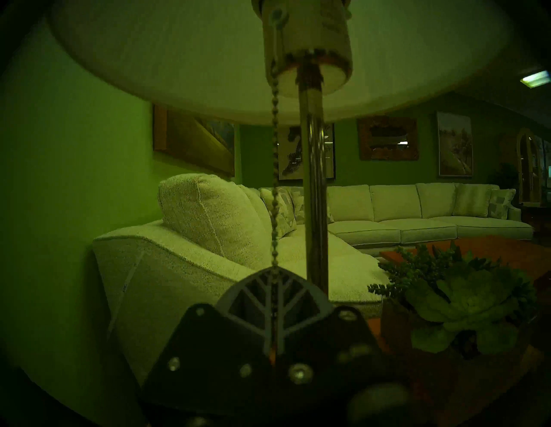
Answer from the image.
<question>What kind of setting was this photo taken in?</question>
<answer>It is an indoor living area or furniture showroom with sofa seating and framed wall art.</answer>
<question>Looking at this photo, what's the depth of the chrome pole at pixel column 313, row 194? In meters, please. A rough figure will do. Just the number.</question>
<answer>0.1</answer>
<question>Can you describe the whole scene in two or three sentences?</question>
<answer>A lamp with a metal pole and a beaded pull chain stands close to the camera, with dark gripper fingers in front of it. Behind it is a pale sectional sofa with cushions, and a leafy succulent plant sits to the right. Framed pictures hang on the walls, and the whole image has a green tint.</answer>
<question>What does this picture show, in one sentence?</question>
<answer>It shows a gripper close to the pull chain of a lamp, with a light-coloured sofa and a succulent plant beyond it.</answer>
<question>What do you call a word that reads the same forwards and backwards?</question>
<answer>A palindrome</answer>
